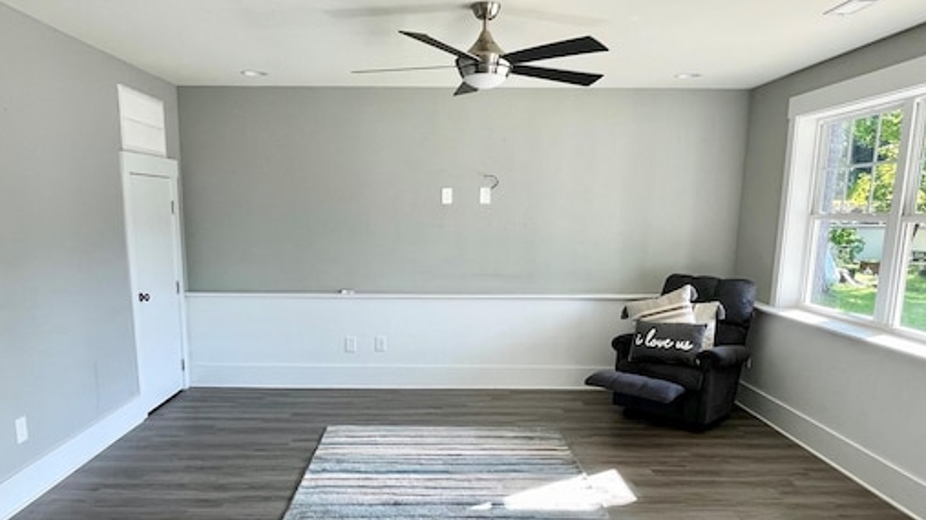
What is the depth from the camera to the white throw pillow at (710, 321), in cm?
425.4
